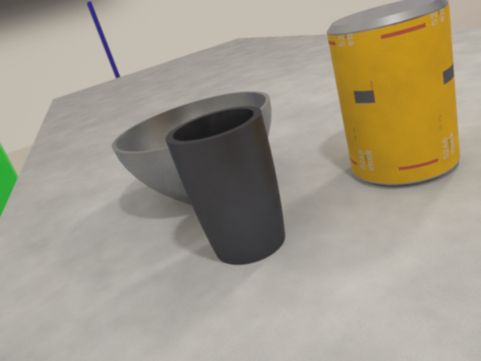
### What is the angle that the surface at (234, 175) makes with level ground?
about 88 deg

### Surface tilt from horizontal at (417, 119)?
about 90 deg

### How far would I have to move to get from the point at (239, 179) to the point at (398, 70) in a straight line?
about 11.5 cm

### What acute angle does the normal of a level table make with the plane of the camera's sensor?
about 23 deg

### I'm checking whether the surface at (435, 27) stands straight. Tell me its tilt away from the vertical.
about 0 deg

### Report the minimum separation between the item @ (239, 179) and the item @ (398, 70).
about 6.5 cm

